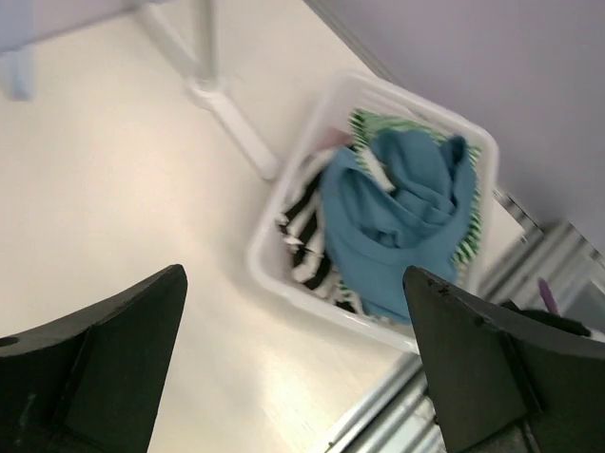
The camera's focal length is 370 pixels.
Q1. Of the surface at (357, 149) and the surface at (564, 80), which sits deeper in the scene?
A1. The surface at (564, 80) is farther.

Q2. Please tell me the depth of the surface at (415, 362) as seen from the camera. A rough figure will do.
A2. Close to 503 millimeters.

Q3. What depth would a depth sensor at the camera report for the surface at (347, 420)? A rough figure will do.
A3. Around 455 millimeters.

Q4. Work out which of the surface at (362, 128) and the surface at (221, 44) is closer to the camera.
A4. It's the surface at (362, 128).

